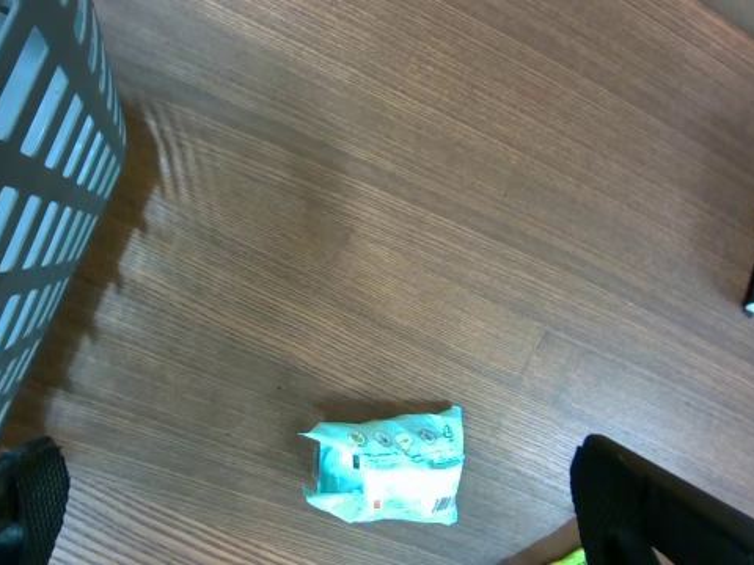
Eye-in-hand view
### Could a parallel gripper set to 4 cm close around the teal packet? (Y/N)
N

### Can u tell how long the teal packet is
Measure in cm. Round it.
10 cm, roughly.

